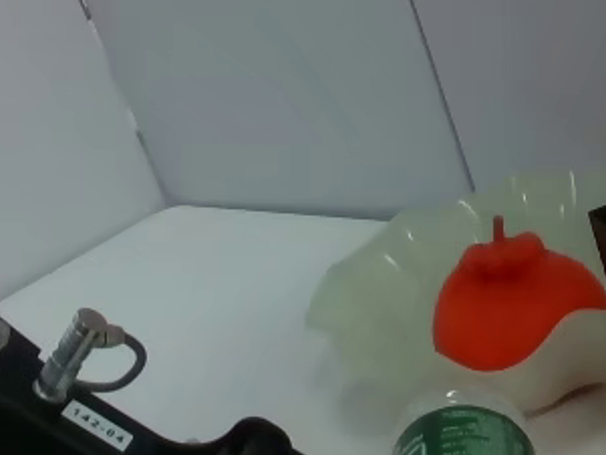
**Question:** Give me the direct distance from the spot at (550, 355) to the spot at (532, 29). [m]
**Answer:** 0.24 meters

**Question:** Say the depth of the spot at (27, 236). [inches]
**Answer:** 42 inches

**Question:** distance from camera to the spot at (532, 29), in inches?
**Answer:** 28 inches

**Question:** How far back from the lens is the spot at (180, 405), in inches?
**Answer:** 29 inches

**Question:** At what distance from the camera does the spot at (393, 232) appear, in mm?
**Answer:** 710 millimeters

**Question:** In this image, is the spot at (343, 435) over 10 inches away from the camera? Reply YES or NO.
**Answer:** YES

